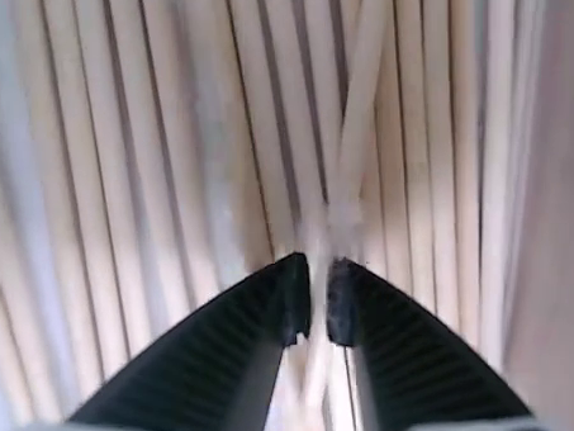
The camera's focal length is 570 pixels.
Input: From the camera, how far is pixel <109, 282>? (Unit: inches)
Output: 5.7
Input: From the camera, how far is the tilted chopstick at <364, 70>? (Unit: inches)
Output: 5.0
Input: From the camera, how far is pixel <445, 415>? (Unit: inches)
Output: 3.3
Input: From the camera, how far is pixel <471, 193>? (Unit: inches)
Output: 5.6
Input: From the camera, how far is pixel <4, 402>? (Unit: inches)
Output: 6.1
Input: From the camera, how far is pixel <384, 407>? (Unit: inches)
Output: 3.5
